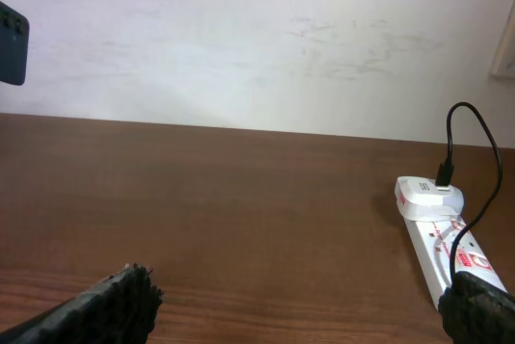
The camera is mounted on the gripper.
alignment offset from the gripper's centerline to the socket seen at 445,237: Right by 6 in and down by 5 in.
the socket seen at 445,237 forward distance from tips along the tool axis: 8 in.
